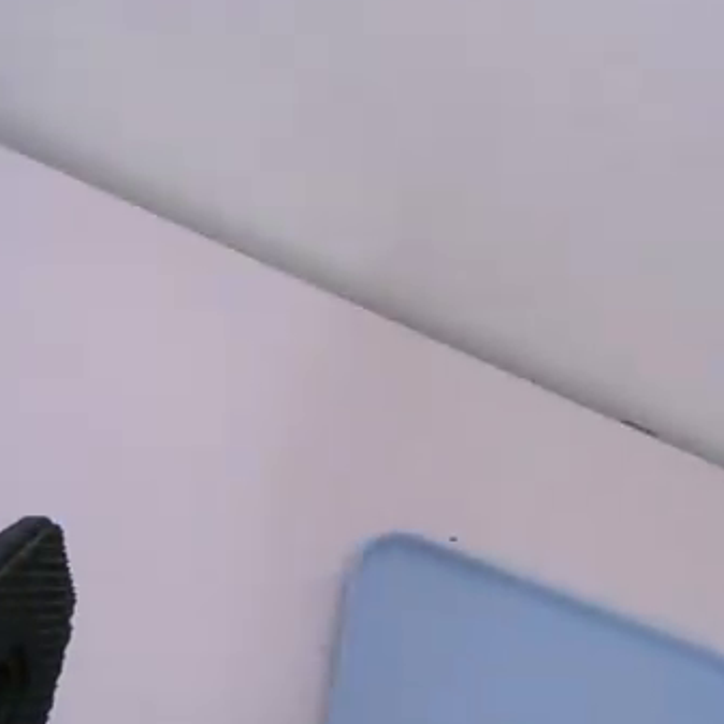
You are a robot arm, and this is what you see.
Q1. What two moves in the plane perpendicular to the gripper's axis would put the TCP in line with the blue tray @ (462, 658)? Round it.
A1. Right by 0.03 m, down by 0.30 m.

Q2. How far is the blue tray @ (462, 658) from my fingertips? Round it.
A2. About 0.38 m.

